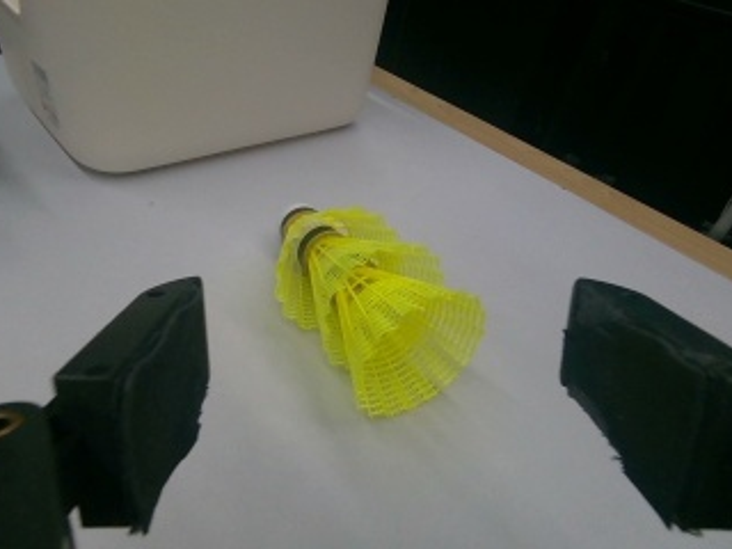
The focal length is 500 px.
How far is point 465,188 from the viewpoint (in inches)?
15.28

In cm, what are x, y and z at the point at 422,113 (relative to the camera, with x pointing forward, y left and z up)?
(49.0, -5.4, 15.8)

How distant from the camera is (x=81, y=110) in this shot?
0.910ft

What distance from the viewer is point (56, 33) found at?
25.4cm

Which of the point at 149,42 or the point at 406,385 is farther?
the point at 149,42

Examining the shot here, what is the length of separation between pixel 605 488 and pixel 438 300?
104mm

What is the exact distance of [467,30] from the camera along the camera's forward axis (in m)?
1.48

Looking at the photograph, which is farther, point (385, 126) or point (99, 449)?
point (385, 126)

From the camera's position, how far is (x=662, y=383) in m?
0.07

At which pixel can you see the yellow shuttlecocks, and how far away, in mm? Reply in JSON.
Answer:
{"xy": [376, 321], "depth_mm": 192}

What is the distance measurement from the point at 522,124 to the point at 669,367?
160.5 cm

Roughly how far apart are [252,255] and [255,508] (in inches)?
5.65

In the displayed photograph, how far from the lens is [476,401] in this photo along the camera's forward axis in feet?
0.76

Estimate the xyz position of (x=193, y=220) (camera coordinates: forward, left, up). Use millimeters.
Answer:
(293, 104, 32)

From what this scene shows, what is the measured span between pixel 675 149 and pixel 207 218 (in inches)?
61.46

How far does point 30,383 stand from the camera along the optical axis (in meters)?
0.19

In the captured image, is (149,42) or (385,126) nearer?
(149,42)

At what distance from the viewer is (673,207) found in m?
1.54
